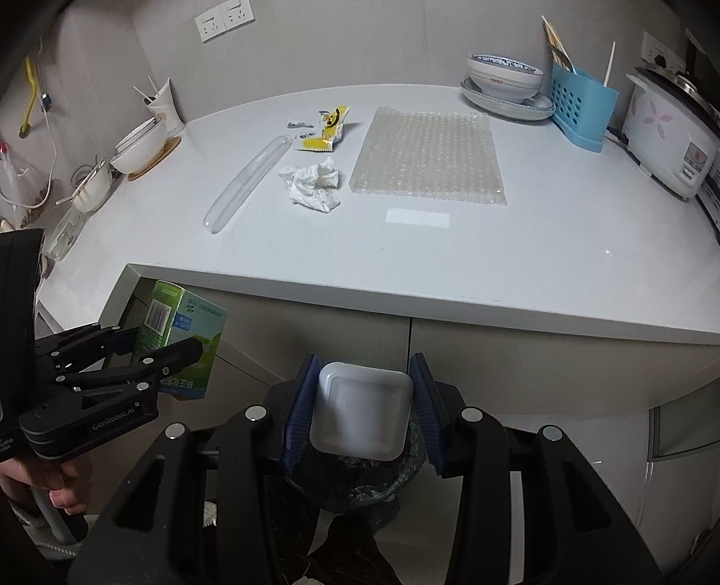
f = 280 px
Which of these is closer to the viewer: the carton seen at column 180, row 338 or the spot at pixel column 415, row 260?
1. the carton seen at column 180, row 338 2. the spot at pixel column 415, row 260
1.
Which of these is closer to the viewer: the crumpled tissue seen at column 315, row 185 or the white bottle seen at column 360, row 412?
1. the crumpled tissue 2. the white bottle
2.
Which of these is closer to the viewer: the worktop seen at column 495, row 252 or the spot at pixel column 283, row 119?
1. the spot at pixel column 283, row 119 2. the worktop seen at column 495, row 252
2.
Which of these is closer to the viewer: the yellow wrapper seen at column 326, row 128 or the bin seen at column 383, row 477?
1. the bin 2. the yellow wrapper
2.
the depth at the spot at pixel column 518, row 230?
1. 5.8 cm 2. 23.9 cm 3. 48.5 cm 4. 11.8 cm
2.
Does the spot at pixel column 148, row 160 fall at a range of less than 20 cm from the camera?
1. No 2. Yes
1.
